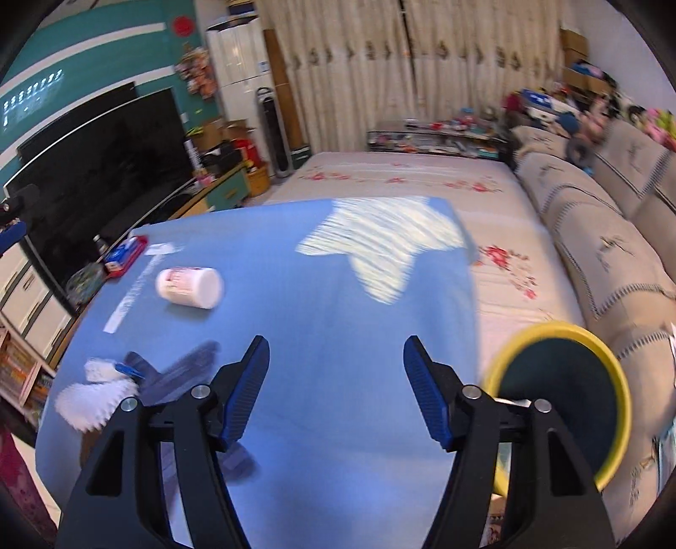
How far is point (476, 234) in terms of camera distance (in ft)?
3.665

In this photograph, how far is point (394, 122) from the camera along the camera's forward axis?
7.359 ft

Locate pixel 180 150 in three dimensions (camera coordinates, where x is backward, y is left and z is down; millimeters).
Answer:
(-1607, 1222, -994)

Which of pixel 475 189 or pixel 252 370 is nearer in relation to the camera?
pixel 252 370

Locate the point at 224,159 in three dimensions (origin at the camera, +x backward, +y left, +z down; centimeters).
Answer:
(-182.4, 90.3, -95.3)

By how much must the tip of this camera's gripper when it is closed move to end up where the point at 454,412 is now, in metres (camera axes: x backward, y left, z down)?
(0.063, -0.036, 0.006)

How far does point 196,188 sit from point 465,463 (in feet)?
6.784

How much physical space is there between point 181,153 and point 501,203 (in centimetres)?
230.7

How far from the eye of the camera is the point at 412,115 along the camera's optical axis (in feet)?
7.226

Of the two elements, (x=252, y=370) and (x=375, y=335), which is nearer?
(x=252, y=370)

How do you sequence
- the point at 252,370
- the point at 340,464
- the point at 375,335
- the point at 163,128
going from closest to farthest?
the point at 252,370, the point at 340,464, the point at 375,335, the point at 163,128

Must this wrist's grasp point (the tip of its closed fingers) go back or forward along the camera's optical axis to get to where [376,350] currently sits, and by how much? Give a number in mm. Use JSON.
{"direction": "forward", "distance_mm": 87}

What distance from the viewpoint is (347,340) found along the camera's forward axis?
0.228m

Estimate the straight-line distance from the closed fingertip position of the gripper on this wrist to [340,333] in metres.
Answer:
0.106

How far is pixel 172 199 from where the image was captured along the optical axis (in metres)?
1.617

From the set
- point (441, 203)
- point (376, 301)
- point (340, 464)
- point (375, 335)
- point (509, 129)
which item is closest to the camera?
point (340, 464)

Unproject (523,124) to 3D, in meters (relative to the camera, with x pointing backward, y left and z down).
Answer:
(-1.338, -1.441, -1.167)

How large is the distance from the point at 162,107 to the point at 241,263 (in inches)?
77.82

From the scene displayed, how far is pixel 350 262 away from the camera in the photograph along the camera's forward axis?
29.6cm

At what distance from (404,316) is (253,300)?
0.532ft

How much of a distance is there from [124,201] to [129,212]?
8.6 cm

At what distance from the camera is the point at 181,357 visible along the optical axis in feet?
0.770

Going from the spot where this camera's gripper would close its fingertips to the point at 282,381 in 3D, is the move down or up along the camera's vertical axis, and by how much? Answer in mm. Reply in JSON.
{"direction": "down", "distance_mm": 53}

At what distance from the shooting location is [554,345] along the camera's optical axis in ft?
0.772

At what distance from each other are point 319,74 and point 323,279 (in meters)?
2.696

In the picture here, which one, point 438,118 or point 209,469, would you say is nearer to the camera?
point 209,469

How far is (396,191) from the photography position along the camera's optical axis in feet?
5.002
